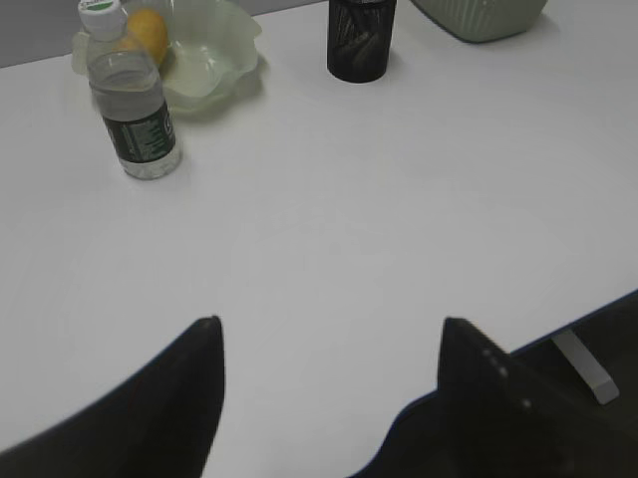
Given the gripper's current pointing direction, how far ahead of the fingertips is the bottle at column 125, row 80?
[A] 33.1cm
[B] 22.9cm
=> A
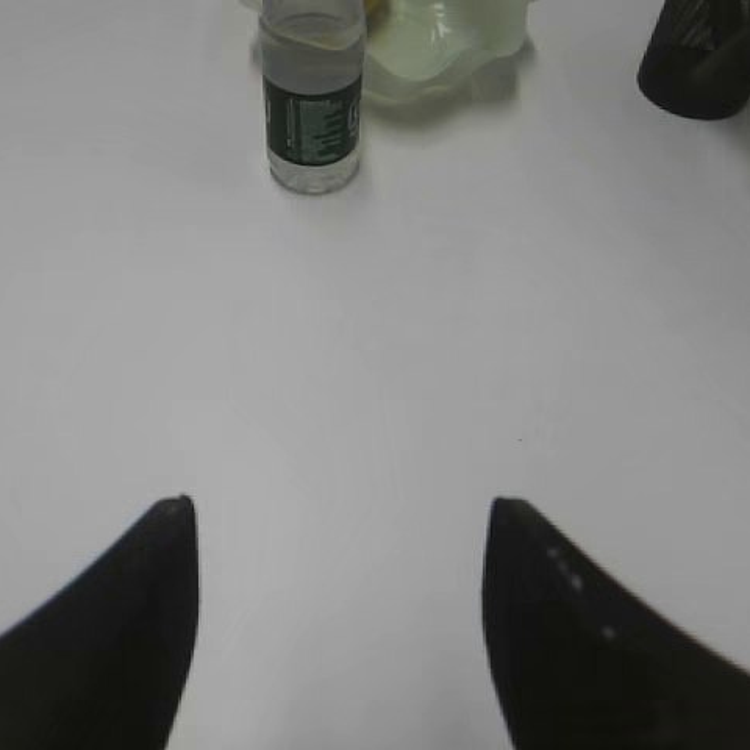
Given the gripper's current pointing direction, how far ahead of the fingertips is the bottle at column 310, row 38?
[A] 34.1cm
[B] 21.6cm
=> A
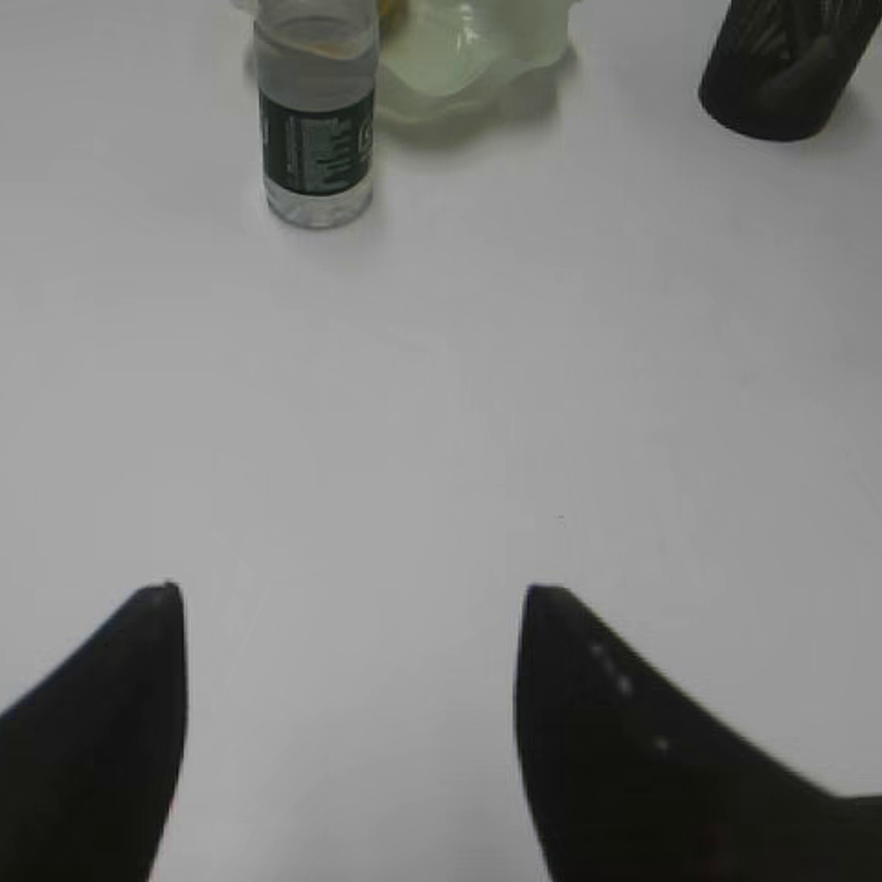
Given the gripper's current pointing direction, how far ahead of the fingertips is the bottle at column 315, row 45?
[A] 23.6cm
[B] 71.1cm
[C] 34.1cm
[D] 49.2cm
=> C
